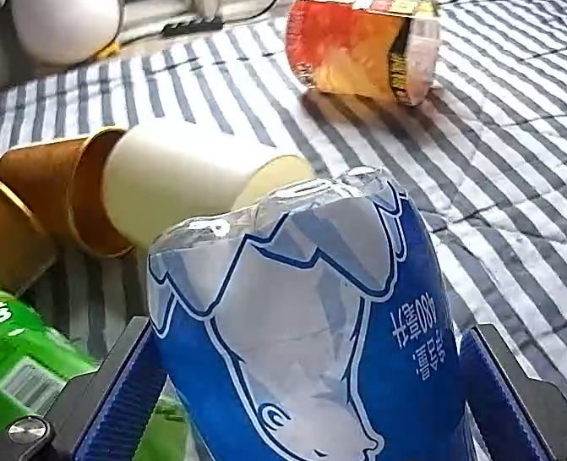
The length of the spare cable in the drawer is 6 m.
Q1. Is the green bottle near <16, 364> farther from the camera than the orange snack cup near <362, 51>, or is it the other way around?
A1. The orange snack cup.

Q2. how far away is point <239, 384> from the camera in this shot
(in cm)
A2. 9.1 centimetres.

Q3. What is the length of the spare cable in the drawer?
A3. 6 m

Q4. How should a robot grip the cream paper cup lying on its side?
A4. Gently, to avoid crushing it

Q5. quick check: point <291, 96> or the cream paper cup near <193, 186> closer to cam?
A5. The cream paper cup near <193, 186>.

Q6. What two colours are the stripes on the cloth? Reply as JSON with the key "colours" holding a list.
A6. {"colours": ["grey", "white"]}

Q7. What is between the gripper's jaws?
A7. A blue-labelled clear plastic bottle

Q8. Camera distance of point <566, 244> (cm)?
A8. 25.5 centimetres.

